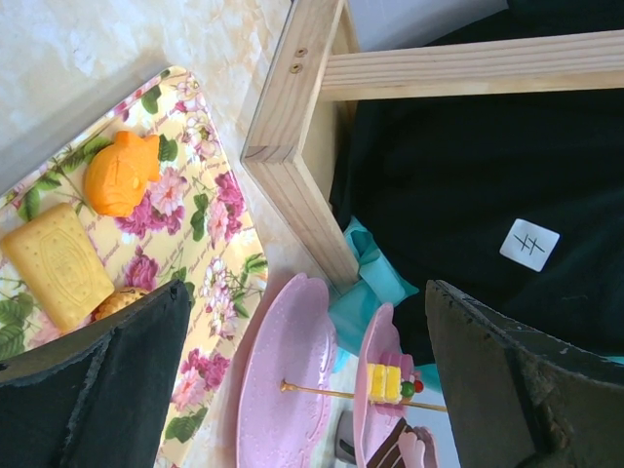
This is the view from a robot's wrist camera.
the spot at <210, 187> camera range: 33 centimetres
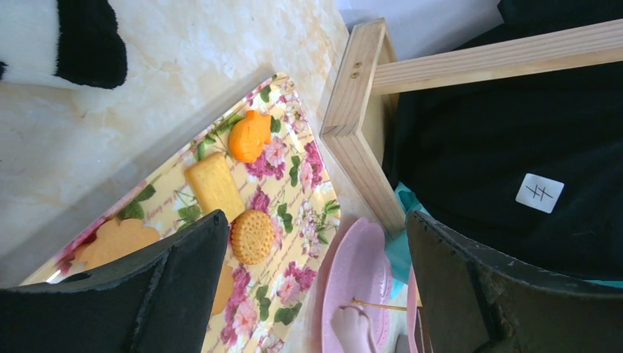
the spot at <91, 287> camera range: 6 centimetres
